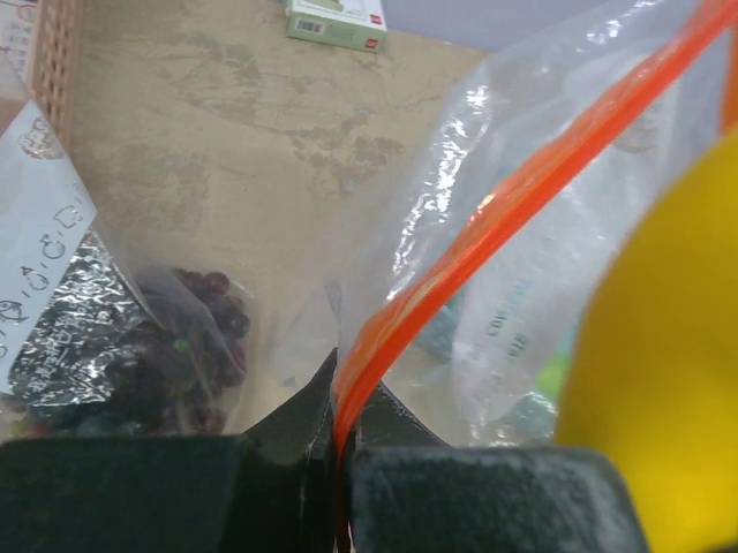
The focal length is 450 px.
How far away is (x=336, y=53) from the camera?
1.685 ft

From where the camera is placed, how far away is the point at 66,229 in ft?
0.71

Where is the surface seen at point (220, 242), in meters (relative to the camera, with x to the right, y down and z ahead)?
(-0.133, -0.033, 0.386)

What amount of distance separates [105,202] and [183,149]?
8.3 centimetres

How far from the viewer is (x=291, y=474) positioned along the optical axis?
4.5cm

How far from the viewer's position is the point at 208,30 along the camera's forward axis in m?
0.46

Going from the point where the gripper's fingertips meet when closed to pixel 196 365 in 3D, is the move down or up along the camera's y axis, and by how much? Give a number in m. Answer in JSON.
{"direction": "down", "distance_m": 0.023}

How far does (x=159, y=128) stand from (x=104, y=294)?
24.3 centimetres

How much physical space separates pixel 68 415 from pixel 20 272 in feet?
0.25

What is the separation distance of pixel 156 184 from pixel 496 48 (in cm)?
49.3

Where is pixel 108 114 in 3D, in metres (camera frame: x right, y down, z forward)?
(-0.234, -0.146, 0.391)

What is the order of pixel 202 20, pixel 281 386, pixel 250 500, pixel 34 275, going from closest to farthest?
pixel 250 500
pixel 34 275
pixel 281 386
pixel 202 20

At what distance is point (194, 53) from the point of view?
445mm

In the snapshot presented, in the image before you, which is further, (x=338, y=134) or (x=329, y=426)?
(x=338, y=134)

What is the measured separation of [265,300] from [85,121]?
0.716ft

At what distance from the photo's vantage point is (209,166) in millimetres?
407

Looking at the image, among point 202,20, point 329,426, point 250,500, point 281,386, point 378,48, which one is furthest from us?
point 378,48

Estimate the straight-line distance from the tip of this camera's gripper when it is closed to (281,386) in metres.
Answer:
0.23

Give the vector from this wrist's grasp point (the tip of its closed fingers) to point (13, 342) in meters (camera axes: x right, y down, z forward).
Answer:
(-0.153, 0.003, 0.049)

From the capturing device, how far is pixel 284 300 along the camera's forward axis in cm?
38.8

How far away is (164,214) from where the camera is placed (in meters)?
0.38

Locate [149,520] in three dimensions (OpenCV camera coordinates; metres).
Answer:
(-0.016, 0.017, 0.031)

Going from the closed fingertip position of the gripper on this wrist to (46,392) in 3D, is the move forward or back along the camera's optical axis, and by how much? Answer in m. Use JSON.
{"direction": "forward", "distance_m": 0.050}

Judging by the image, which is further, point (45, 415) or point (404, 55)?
point (404, 55)

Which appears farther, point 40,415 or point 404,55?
point 404,55

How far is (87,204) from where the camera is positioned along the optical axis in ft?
0.73

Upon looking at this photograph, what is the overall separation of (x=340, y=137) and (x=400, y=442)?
436 mm
